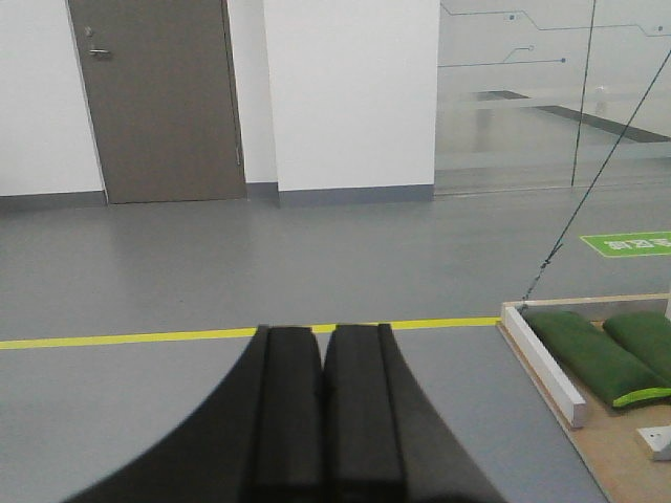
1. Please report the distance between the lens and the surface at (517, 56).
305.0 centimeters
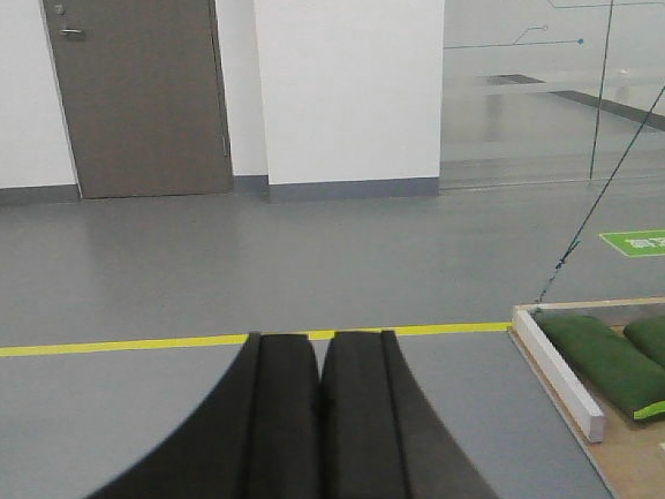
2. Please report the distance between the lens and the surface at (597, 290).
212.8 centimeters
